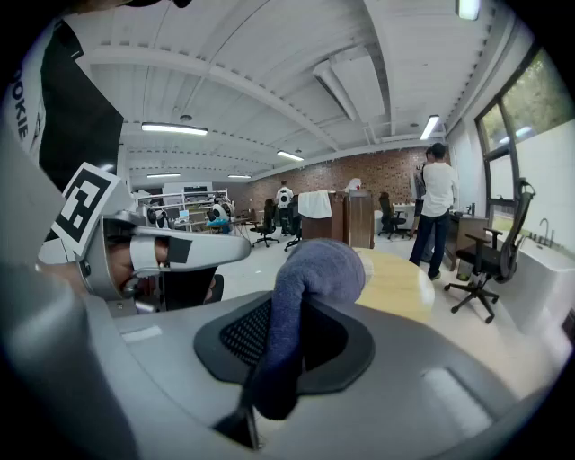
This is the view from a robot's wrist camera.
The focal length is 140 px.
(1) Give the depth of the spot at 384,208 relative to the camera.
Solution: Roughly 295.5 centimeters.
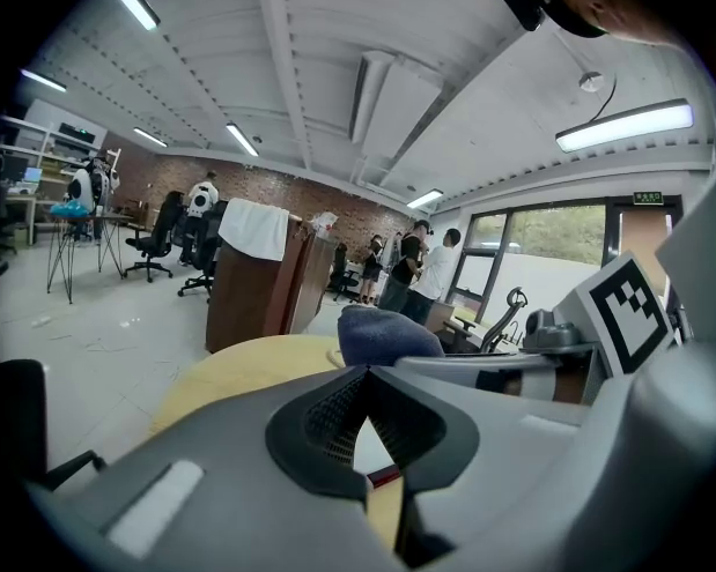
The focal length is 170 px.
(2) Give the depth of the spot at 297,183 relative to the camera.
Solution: Roughly 371.9 centimeters.
